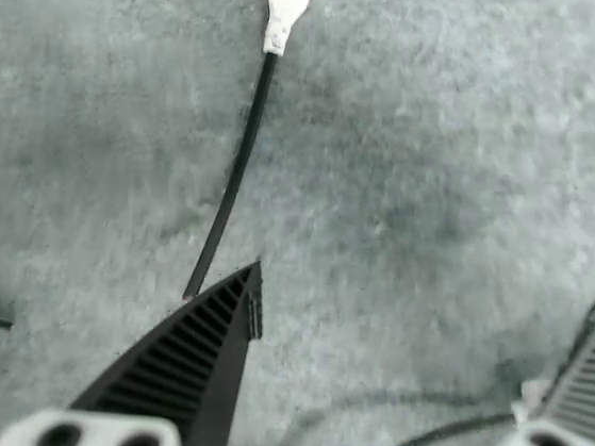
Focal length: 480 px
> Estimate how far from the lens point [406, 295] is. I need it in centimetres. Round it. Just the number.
22
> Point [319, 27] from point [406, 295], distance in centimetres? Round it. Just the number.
13
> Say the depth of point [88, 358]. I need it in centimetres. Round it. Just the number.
23
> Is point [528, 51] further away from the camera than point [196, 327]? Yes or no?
Yes
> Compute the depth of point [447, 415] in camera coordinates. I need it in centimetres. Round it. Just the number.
22
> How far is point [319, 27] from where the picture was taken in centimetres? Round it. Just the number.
23
